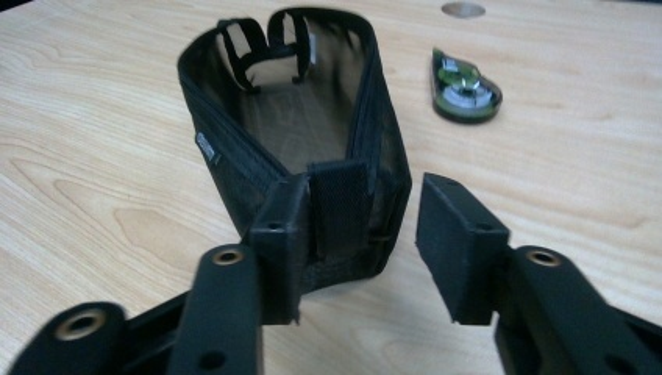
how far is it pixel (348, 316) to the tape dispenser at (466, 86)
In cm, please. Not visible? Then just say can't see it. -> 19.2 centimetres
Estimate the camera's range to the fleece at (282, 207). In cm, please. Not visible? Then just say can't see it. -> can't see it
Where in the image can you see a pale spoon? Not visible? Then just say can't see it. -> can't see it
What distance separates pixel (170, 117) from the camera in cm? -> 26.9 centimetres
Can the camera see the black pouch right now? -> yes
